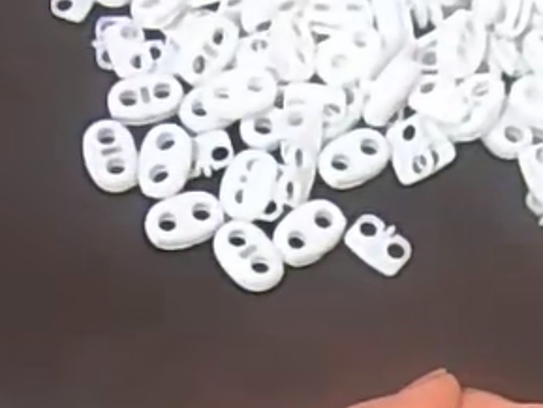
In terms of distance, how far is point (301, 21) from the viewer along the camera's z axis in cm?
32.7

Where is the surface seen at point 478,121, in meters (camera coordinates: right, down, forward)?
(0.061, -0.024, 0.317)

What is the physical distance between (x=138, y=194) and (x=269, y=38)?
6.3 cm

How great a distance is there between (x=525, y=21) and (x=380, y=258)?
0.088 metres

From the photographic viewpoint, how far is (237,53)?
325 millimetres

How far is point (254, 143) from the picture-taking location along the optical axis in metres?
0.314

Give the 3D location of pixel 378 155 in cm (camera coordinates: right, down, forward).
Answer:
(3.2, -1.4, 31.7)

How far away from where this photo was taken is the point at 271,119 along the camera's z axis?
31.5 centimetres

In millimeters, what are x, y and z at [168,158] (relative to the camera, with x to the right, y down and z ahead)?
(-30, -13, 309)

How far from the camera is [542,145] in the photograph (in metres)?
0.317

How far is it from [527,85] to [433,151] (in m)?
0.035

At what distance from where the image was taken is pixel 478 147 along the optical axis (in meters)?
0.319

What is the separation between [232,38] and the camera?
1.072ft

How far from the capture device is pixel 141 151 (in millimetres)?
309

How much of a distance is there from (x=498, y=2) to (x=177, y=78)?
101 millimetres

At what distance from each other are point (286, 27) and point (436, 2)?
1.82 inches

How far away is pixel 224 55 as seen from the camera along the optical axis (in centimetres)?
32.5

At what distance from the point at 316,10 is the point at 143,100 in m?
0.060
